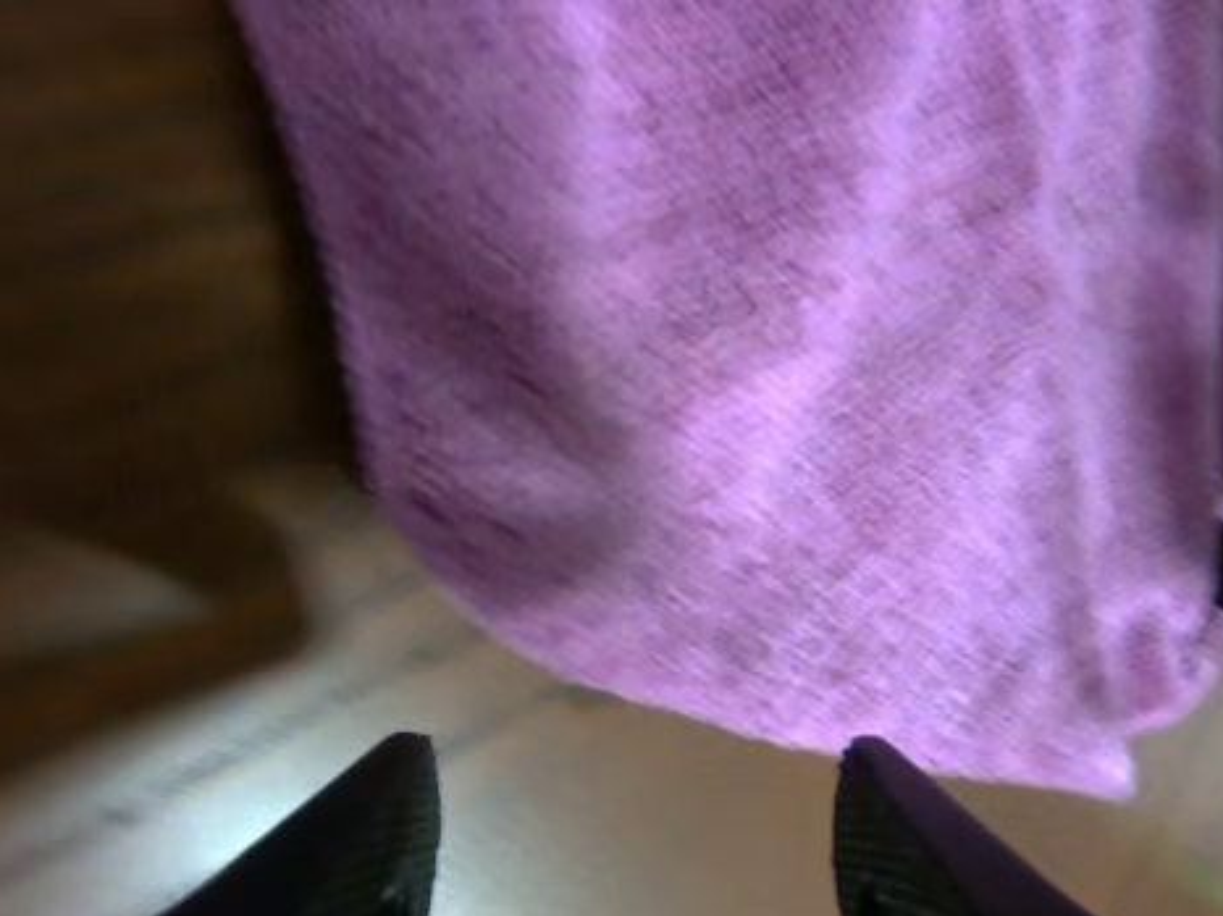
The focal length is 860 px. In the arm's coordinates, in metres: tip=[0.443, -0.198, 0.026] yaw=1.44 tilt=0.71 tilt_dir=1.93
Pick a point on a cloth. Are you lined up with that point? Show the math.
Cloth: pixel (822, 337)
Where the gripper would land if lowered straight down: (469, 675)
Error right in the picture ≈ 0.061 m
Error up in the picture ≈ 0.050 m
Picture right, in the arm's axes = (cos(yaw), sin(yaw)) = (cos(1.44), sin(1.44)) = (0.130, 0.991)
Picture up, in the arm's axes = (-sin(yaw), cos(yaw)) = (-0.991, 0.130)
Move = error right × picture right + error up × picture up = 0.061 × (0.130, 0.991) + 0.050 × (-0.991, 0.130) = (-0.042, 0.067) m
Target = tip + move = (0.443, -0.198) + (-0.042, 0.067) = (0.401, -0.131) m
Distance to move = √((-0.042)² + 0.067²) = 0.079 m
Lined up (within 0.02 m)? 0.079 ≥ 0.02, so no
